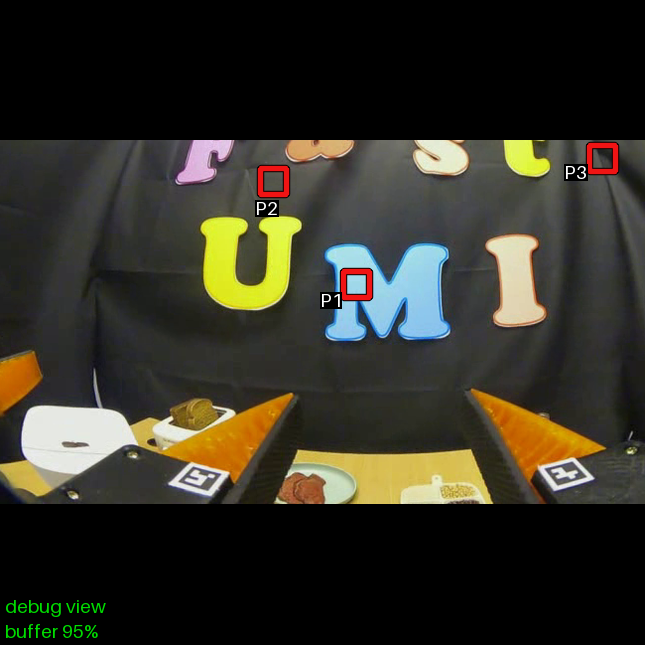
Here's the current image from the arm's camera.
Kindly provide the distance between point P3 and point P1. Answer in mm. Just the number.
1060

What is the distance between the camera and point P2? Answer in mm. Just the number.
938

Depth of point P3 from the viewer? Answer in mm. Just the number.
655

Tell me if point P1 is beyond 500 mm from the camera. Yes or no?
yes

